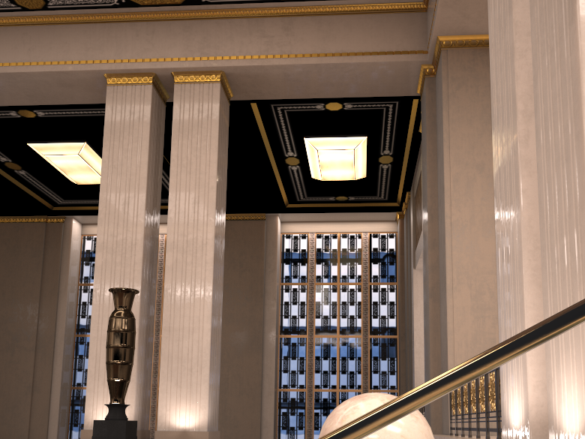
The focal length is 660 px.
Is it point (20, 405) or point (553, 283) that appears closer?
point (553, 283)

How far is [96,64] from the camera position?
407 inches

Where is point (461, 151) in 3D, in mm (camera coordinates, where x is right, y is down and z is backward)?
(2205, -877, -8771)

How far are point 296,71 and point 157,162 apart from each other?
251 cm

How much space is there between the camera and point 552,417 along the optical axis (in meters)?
2.91

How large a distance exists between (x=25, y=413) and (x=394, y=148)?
1074cm

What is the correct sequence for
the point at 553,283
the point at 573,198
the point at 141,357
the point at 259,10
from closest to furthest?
the point at 573,198 → the point at 553,283 → the point at 141,357 → the point at 259,10

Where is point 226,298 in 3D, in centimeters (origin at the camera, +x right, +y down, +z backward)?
(-161, 192, -1610)

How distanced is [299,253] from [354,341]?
8.76 feet

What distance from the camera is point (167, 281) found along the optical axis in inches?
370

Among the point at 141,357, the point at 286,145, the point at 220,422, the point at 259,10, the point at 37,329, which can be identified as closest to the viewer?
the point at 141,357

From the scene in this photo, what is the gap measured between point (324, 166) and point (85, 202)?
6.55 meters

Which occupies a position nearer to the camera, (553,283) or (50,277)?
(553,283)

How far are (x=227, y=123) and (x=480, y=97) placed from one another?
3890mm

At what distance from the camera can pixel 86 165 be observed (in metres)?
13.8

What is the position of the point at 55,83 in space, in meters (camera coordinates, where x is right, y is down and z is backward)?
(-3.67, -2.06, -10.74)

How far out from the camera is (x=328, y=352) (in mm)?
16100

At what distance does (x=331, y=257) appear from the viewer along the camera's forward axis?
16835 mm

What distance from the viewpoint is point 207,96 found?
33.4 feet

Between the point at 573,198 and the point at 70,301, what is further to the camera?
the point at 70,301

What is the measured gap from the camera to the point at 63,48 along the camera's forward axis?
412 inches

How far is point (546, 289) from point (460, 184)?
567 cm

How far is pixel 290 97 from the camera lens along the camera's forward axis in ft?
36.0
